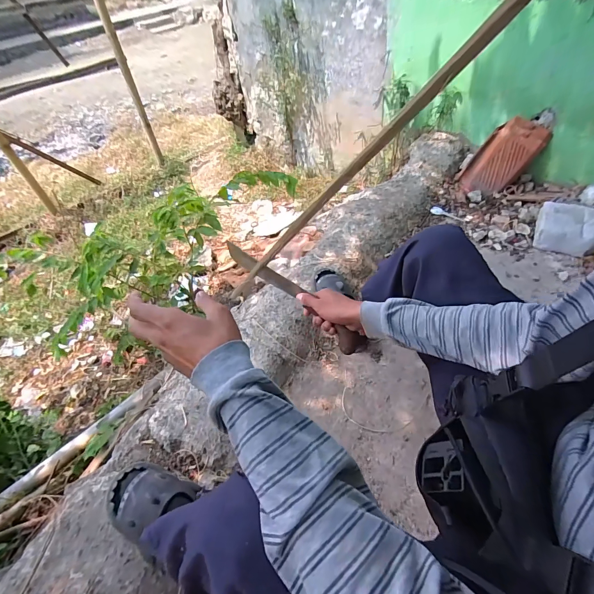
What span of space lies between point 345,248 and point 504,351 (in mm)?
869

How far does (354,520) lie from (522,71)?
187.4 cm

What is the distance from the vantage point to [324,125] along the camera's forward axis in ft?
7.464

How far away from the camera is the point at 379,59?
179.9 centimetres

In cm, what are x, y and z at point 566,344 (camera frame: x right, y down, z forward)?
(25.8, 4.5, 31.0)

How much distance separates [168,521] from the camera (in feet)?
1.347

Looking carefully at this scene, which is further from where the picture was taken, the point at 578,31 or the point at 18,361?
the point at 18,361

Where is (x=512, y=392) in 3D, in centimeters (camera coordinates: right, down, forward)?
(23.1, 10.2, 34.7)

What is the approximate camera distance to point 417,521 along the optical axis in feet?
2.413

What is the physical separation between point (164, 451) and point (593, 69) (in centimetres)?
196.9

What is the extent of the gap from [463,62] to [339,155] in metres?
2.076

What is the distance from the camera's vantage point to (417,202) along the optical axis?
149.3cm

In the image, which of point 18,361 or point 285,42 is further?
point 285,42

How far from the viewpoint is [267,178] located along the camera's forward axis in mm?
1300

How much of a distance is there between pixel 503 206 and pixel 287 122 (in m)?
1.750

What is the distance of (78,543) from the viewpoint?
679 millimetres

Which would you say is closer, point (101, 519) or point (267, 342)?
point (101, 519)

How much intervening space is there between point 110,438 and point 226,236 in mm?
1536

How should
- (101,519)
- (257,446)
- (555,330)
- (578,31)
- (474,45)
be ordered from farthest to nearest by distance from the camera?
1. (578,31)
2. (101,519)
3. (555,330)
4. (474,45)
5. (257,446)

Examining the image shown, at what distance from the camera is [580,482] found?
358mm

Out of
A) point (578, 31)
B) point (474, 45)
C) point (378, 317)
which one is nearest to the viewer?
point (474, 45)

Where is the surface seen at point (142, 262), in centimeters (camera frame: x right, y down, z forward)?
(-60.6, -13.6, 127.7)

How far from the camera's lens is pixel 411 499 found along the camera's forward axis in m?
0.764
